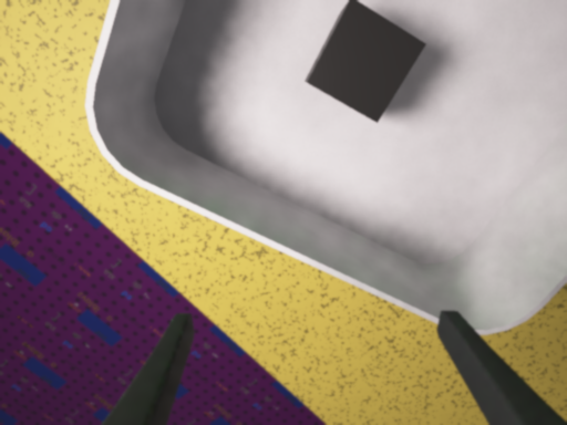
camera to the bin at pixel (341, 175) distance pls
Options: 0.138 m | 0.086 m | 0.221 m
0.221 m
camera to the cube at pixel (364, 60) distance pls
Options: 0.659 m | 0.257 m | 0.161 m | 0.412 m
0.161 m
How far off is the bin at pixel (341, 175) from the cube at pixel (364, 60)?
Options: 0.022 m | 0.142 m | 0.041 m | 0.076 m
0.076 m
